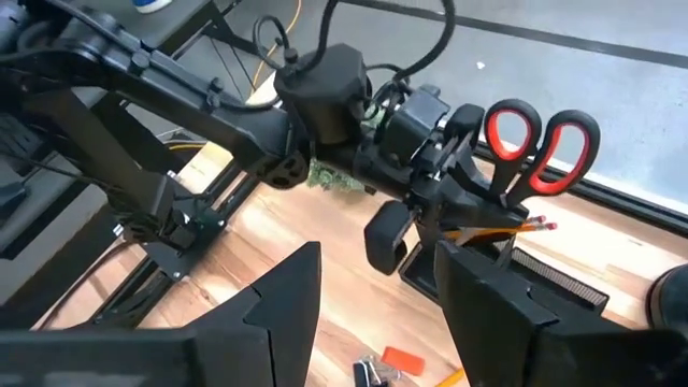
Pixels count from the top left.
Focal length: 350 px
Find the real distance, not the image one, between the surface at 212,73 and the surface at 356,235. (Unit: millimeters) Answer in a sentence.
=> The distance separating the surface at 212,73 and the surface at 356,235 is roughly 2183 millimeters.
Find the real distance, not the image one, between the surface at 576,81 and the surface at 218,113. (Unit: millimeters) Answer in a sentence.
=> The distance separating the surface at 576,81 and the surface at 218,113 is roughly 1671 millimeters.
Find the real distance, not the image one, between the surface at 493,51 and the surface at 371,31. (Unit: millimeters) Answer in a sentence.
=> The distance separating the surface at 493,51 and the surface at 371,31 is roughly 740 millimeters.
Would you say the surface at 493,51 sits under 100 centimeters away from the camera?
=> no
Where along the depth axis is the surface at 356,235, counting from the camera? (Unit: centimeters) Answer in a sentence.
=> In this image, the depth of the surface at 356,235 is roughly 54.1 centimeters.
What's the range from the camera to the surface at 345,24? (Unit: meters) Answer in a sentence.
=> The surface at 345,24 lies at roughly 2.214 meters from the camera.
